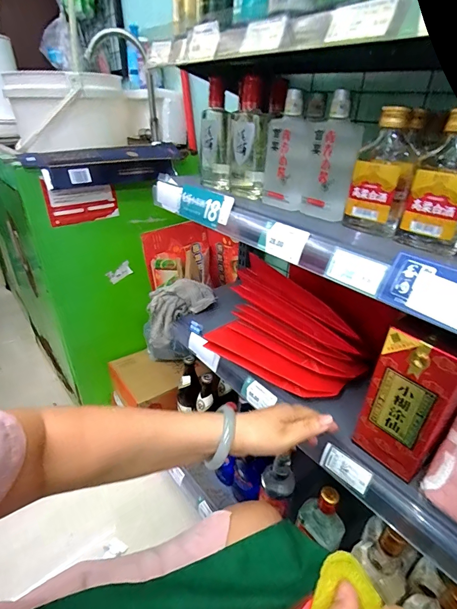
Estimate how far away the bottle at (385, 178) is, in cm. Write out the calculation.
Endpoints: (403, 105), (367, 232)
Actual size ~ 14.9 cm
Size in pixels = sqrt((403 - 367)**2 + (232 - 105)**2) = 132 px
Focal length ~ 340 px
Distance from the camera = focal length * actual size / size in pixels = 340 * 14.9 / 132 = 38.4 cm
